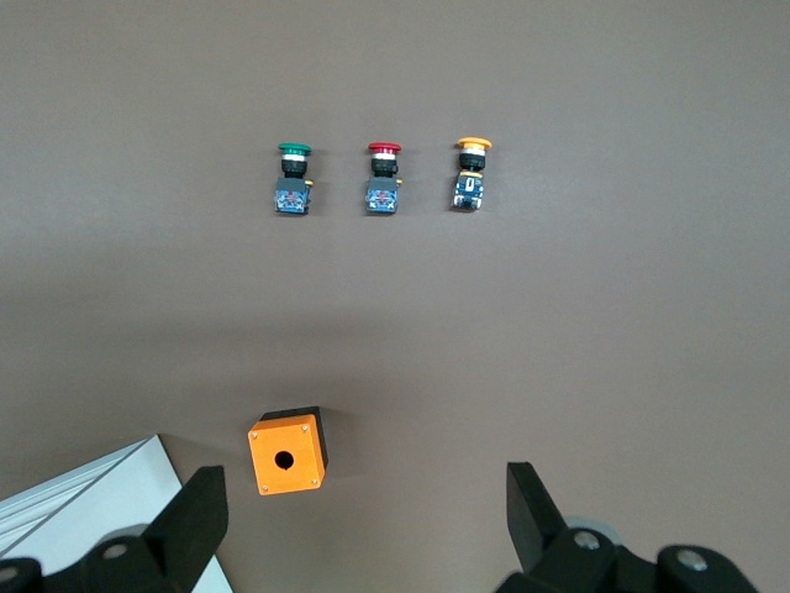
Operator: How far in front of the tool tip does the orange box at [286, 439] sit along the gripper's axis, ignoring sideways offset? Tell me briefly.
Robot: 36.4 cm.
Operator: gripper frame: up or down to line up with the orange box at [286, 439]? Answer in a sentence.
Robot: Shift down.
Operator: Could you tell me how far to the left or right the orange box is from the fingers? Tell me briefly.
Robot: Probably 11.1 cm left.
